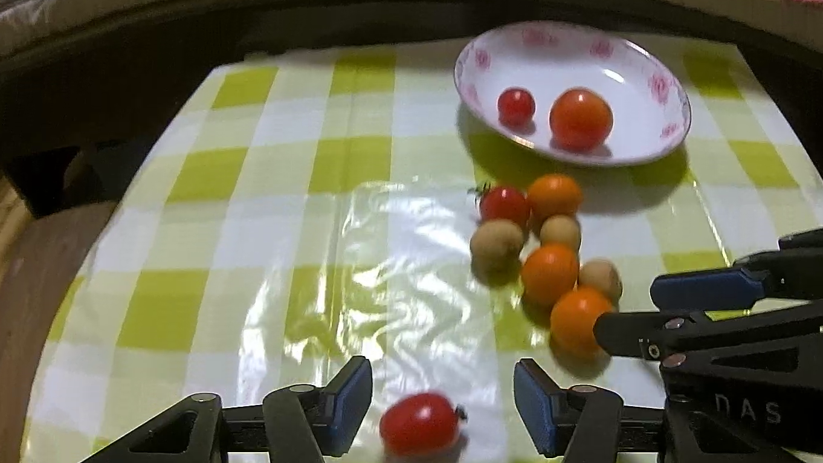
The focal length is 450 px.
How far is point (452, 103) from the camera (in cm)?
33.0
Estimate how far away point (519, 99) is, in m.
0.290
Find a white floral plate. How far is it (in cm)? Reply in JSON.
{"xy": [653, 64], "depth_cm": 31.7}
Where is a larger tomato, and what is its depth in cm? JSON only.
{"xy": [580, 119], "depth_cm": 26.7}
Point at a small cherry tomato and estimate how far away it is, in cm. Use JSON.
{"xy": [515, 107], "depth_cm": 29.2}
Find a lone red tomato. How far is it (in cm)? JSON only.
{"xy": [419, 424], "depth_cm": 17.6}
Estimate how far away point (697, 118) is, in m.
0.328
